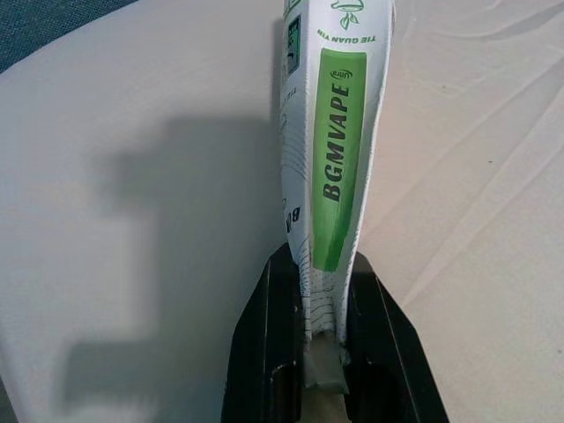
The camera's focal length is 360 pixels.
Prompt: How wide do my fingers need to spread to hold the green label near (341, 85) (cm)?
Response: About 1.3 centimetres.

